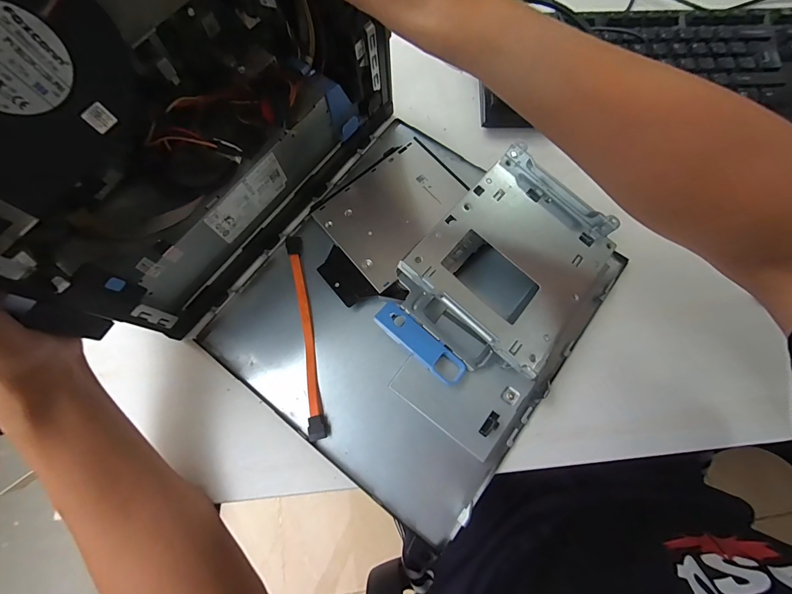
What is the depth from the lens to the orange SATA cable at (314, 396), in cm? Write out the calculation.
Opposite edges: (294, 235), (319, 440)
True span parallel to the image plane ≈ 18.3 cm
Apparent span = √((319 − 294)² + (440 − 235)²) = 207 px
Focal length ≈ 350 px
Depth = focal length × true span ÷ apparent span = 350 × 18.3 ÷ 207 = 30.9 cm
